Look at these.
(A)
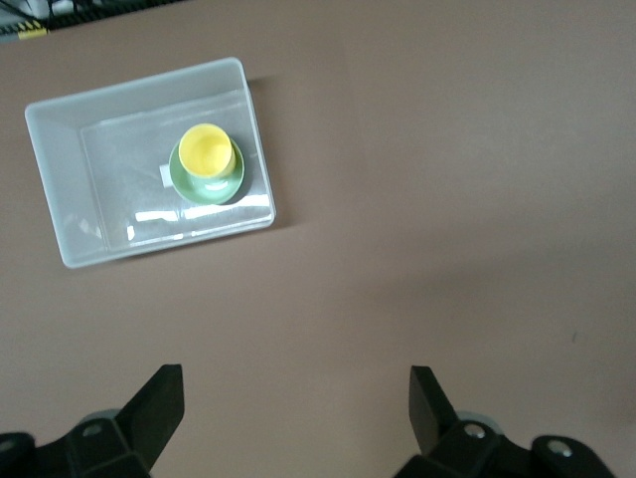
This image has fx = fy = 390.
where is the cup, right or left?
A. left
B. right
A
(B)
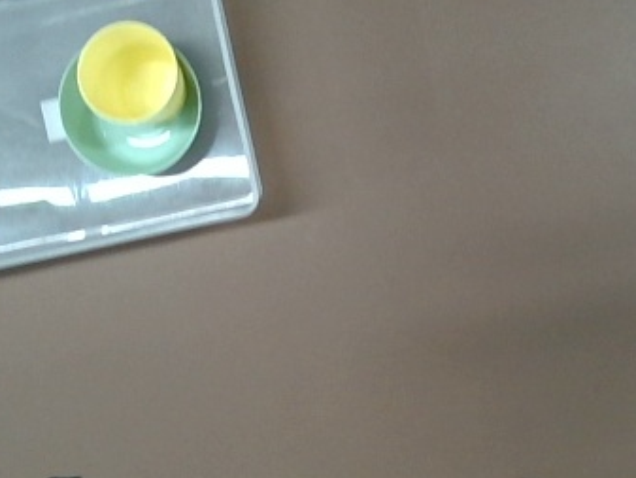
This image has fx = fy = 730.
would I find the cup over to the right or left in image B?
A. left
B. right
A
